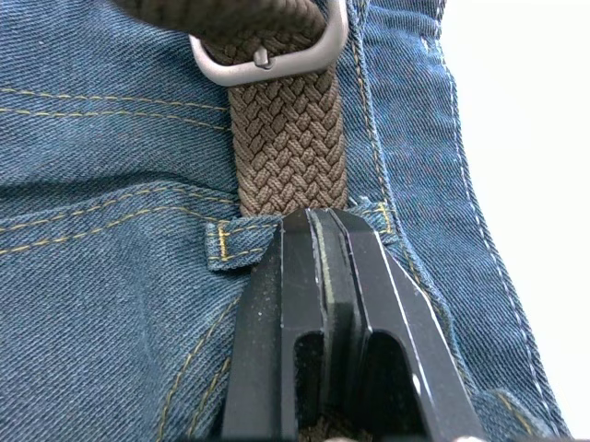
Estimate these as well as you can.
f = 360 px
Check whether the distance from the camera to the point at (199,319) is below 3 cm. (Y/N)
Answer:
N
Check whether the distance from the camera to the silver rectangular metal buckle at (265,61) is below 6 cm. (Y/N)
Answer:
N
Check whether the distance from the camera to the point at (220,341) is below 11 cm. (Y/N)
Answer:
Y
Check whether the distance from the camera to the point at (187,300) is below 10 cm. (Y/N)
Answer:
Y
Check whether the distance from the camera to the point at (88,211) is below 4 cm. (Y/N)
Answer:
N
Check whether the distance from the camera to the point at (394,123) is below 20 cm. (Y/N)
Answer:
Y
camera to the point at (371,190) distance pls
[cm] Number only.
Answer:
10.6
